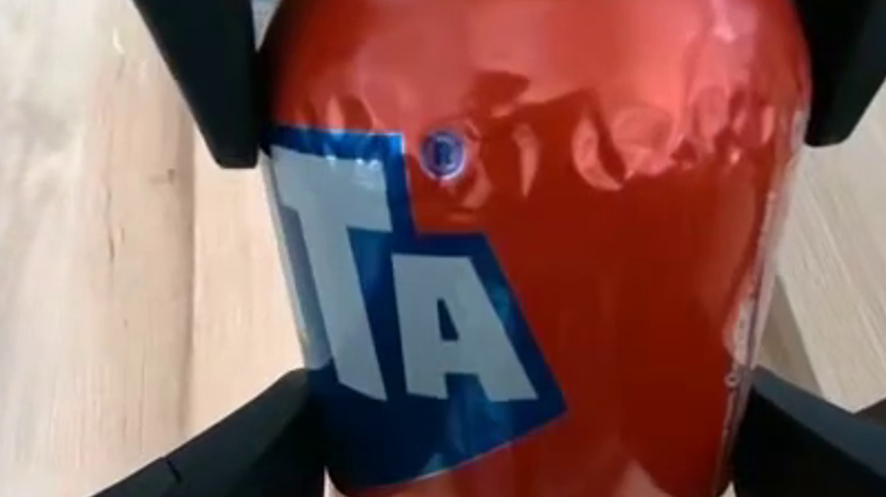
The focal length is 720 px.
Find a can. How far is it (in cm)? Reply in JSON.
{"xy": [534, 54], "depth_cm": 6.1}
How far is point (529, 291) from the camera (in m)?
0.069
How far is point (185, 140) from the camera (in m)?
0.298
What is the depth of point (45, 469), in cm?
24.2
